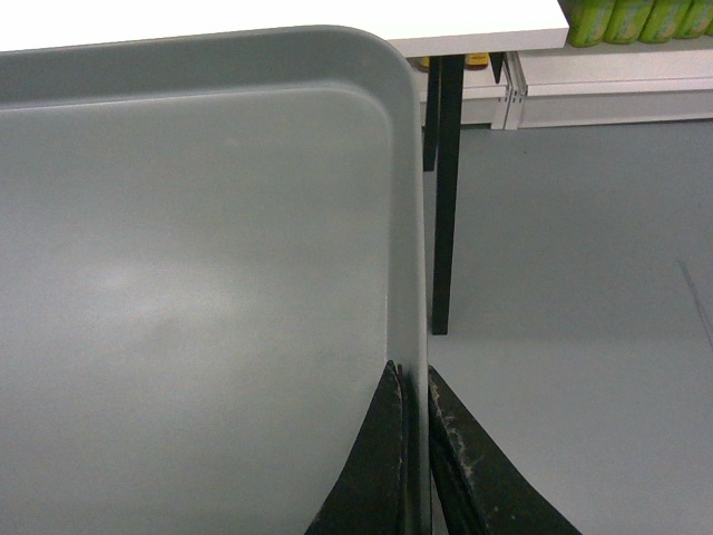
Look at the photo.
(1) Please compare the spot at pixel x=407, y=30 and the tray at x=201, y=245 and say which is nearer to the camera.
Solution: The tray at x=201, y=245, by the look of it.
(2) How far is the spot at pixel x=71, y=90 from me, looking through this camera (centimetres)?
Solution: Maybe 15.8 centimetres.
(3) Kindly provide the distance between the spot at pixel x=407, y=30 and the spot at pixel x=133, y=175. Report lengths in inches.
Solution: They're about 15.0 inches apart.
